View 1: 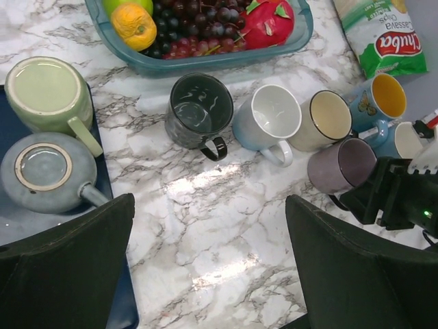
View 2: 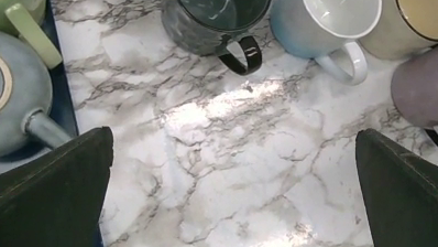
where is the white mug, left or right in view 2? right
